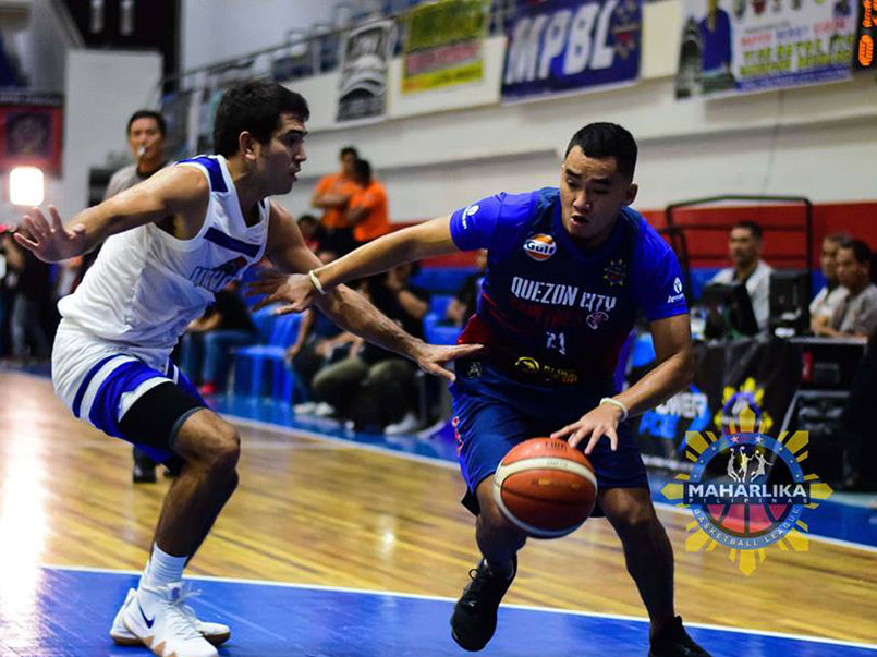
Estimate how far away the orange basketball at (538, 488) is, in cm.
400.8
